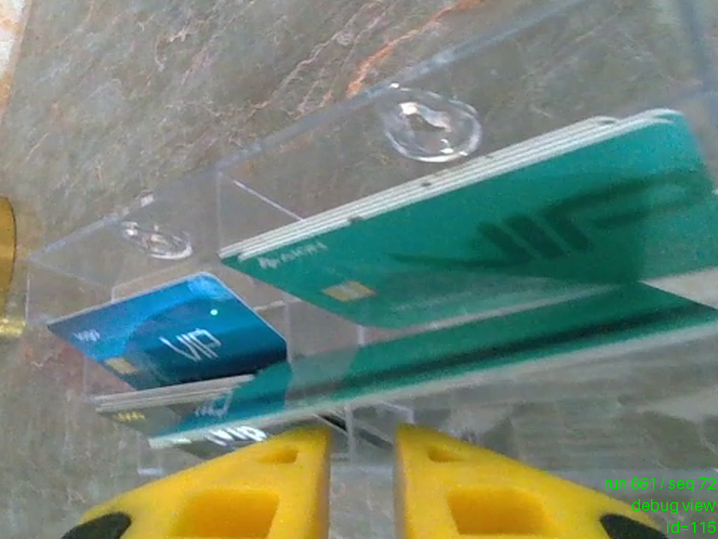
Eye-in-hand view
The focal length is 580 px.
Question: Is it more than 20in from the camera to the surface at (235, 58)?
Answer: no

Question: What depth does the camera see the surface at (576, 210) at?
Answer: ~4in

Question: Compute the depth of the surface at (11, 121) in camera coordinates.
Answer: ~21in

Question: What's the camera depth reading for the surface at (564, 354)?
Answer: ~4in

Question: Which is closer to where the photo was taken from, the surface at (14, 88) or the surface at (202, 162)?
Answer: the surface at (202, 162)

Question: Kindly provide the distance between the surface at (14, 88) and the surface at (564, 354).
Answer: ~23in

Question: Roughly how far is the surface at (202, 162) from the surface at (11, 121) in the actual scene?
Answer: ~13in

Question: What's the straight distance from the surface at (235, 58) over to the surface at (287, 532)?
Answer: ~12in

